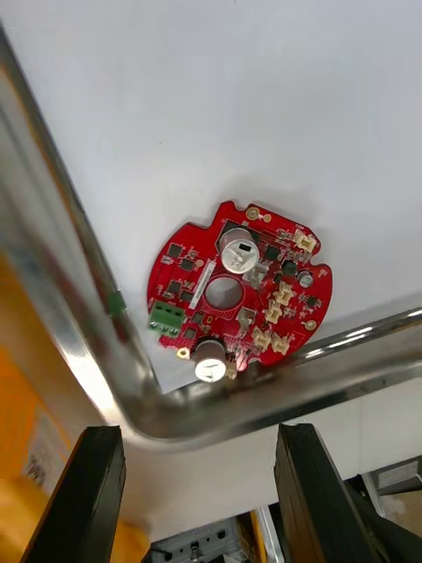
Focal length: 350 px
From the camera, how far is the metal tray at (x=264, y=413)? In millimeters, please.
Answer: 187 millimeters, roughly.
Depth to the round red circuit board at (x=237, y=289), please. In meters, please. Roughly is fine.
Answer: Approximately 0.17 meters.
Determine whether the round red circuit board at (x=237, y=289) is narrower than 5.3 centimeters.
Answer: No.
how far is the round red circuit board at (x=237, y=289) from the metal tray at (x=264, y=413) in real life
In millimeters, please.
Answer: 72 millimeters or so.
